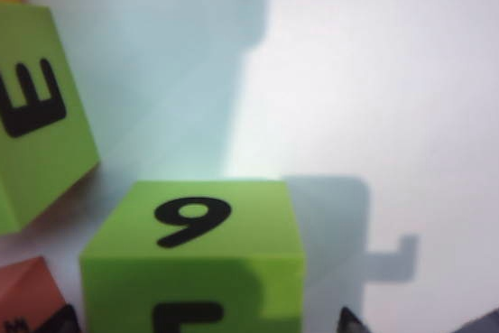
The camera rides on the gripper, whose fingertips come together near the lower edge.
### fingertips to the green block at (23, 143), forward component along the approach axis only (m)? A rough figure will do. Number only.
0.02

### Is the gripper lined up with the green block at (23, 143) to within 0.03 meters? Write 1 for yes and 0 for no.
0

